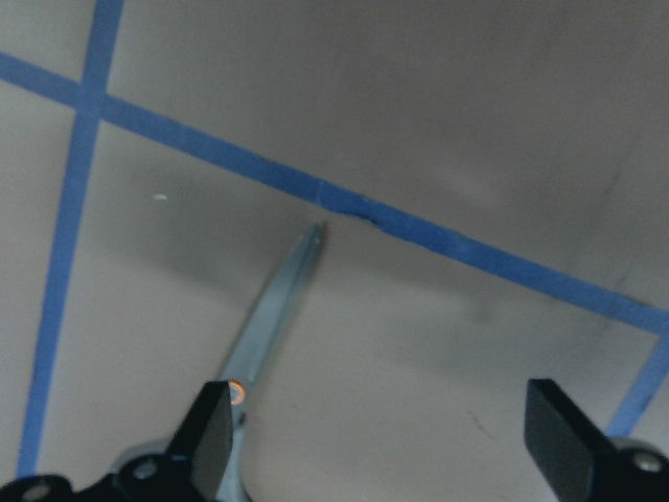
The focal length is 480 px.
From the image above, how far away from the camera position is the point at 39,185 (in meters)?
0.191

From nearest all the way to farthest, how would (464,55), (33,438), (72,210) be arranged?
(464,55)
(72,210)
(33,438)

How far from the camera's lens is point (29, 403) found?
21.7cm

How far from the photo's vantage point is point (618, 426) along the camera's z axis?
0.193 m

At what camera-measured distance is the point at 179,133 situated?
18.1 centimetres

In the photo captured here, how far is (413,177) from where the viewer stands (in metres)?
0.177

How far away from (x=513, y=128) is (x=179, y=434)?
5.62 inches

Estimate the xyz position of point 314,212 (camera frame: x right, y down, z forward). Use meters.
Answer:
(-0.010, -0.014, 0.183)

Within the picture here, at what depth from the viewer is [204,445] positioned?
10.7 cm

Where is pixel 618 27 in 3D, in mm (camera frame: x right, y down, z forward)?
(93, -74, 160)

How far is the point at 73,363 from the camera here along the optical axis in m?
0.210

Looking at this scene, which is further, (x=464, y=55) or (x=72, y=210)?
(x=72, y=210)

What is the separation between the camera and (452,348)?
7.55 inches

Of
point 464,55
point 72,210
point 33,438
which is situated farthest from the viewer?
point 33,438

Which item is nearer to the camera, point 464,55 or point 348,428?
point 464,55

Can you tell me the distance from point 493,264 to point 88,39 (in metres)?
0.171

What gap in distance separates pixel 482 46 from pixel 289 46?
0.067m

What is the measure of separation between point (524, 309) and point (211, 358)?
0.128 m

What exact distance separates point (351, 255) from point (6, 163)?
0.141 metres

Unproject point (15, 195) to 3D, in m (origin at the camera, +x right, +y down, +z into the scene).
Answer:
(-0.130, -0.022, 0.193)

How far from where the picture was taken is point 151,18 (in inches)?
6.78

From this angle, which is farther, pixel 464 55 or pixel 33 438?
pixel 33 438

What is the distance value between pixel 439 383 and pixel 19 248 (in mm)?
181
